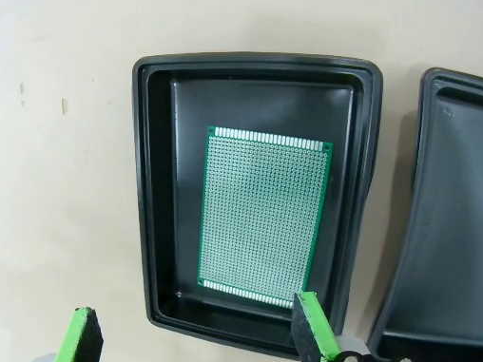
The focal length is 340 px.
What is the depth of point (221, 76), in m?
0.194
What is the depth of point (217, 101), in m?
0.207
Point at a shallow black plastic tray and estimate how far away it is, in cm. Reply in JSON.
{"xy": [324, 99], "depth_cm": 18.3}
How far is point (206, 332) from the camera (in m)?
0.241
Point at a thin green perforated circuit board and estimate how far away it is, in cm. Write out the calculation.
Location: (265, 180)
Opposite edges: (203, 209), (318, 226)
Span in pixels = sqrt((318 - 203)^2 + (226 - 209)^2) = 116 px
Real span ≈ 7.8 cm
Depth = focal length * real span / span in pixels = 340 * 7.8 / 116 = 22.9 cm
